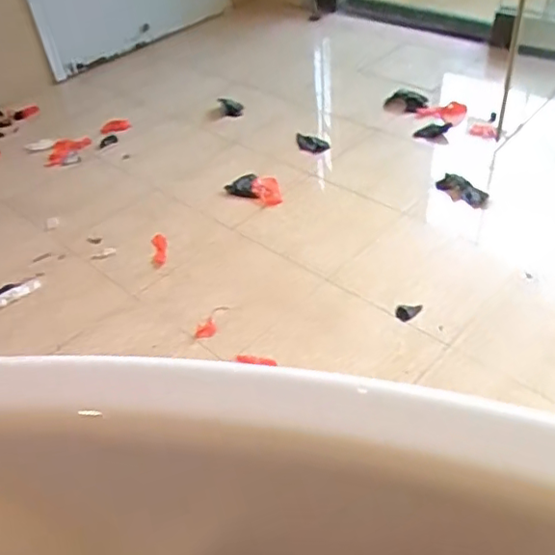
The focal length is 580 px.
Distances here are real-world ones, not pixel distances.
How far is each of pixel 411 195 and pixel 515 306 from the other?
0.422m

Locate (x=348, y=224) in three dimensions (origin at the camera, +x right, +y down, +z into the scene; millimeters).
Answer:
(169, -128, 1391)

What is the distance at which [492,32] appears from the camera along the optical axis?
6.474 ft

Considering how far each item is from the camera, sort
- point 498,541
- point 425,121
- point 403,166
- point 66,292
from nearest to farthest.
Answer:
1. point 498,541
2. point 66,292
3. point 403,166
4. point 425,121

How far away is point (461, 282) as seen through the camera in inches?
47.33

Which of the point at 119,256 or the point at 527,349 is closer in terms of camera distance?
the point at 527,349

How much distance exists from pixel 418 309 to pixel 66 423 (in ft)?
2.921

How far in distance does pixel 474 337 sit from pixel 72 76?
1.625 meters

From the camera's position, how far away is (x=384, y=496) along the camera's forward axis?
0.361 metres

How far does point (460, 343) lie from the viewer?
3.563 feet

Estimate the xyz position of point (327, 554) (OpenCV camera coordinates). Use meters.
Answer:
(0.034, 0.189, 0.398)

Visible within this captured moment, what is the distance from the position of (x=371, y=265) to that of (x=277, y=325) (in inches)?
10.14

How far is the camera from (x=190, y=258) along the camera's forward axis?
4.326 ft

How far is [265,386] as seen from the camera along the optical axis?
35.7 cm

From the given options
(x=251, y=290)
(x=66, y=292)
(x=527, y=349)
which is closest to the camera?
(x=527, y=349)

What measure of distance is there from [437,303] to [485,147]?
2.395 feet

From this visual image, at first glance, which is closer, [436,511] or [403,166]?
[436,511]

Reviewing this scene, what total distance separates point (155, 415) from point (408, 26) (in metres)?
2.296

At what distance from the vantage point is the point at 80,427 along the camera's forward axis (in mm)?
372

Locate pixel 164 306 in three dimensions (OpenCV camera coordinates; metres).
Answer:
(-0.246, 0.064, 1.267)

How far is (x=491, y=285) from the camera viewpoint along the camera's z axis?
3.838 feet

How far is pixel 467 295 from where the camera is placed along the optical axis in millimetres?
1172

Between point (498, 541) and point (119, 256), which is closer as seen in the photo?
point (498, 541)
